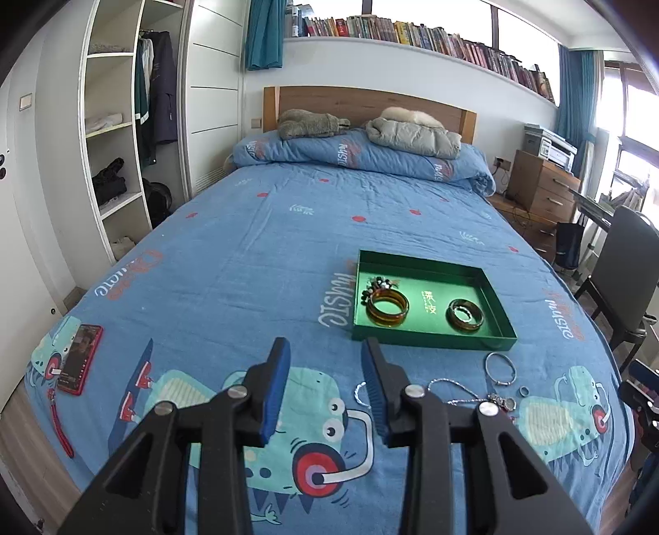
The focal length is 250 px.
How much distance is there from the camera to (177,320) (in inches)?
15.37

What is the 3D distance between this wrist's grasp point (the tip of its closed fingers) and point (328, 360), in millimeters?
236

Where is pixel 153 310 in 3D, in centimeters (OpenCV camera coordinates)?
(-33.5, 6.4, 40.4)

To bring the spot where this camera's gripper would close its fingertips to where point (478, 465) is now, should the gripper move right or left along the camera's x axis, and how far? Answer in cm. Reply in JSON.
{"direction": "right", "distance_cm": 4.5}

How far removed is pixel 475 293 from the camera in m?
0.485

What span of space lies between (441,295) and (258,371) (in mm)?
462

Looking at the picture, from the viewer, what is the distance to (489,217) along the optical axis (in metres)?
0.962

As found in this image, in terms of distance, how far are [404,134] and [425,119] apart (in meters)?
0.257

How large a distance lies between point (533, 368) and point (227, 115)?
2058 mm

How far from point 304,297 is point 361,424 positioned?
24.2 cm

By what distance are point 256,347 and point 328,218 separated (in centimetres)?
47.5

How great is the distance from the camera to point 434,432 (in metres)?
0.057

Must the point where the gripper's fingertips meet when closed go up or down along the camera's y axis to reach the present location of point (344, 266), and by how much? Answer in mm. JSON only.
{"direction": "up", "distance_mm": 59}

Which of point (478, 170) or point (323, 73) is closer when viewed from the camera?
point (478, 170)

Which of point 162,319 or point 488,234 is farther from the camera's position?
point 488,234

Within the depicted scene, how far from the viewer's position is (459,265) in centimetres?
51.4

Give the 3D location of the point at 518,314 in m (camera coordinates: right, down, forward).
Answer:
(0.426, 0.083, 0.437)

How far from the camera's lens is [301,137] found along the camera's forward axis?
1.260 metres

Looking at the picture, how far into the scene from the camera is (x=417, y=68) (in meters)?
1.257

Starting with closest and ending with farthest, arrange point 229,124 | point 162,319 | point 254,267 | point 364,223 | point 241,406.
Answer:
1. point 241,406
2. point 162,319
3. point 254,267
4. point 364,223
5. point 229,124

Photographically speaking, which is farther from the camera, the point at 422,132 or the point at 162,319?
the point at 422,132

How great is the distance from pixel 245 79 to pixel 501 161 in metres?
2.124

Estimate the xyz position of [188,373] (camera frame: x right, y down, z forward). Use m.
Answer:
(-0.204, 0.143, 0.314)

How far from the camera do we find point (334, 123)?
4.056 feet

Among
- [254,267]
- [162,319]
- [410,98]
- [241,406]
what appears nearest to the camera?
[241,406]

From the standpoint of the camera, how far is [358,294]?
464 mm

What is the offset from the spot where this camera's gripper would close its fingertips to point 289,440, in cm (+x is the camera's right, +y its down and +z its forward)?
(-4.4, 16.2, 12.8)
